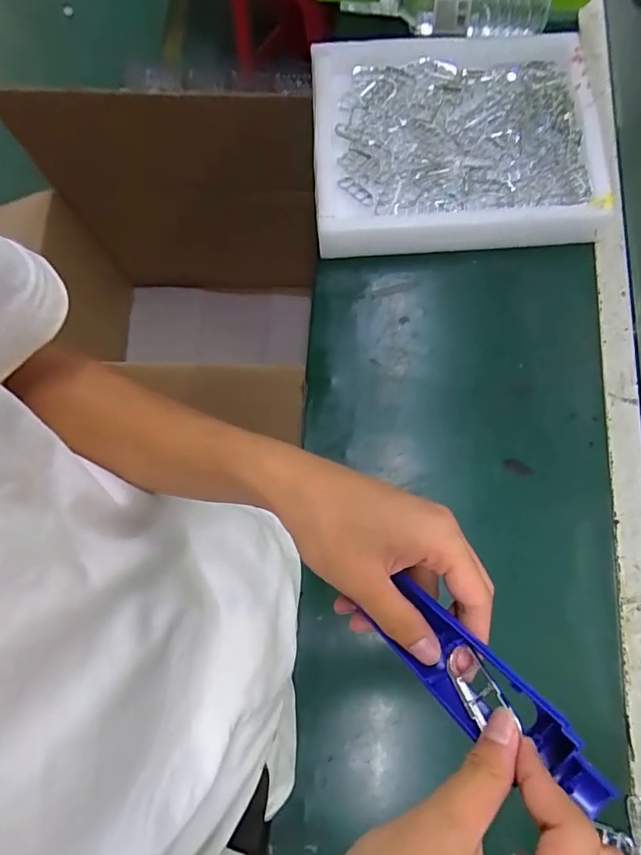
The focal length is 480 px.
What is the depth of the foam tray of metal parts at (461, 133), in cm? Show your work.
Edges: (314, 146), (603, 146)
Physical size ~ 37.5 cm
Apparent size = 603 - 314 = 289 px
Depth = focal length * physical size / apparent size = 480 * 37.5 / 289 = 62.3 cm
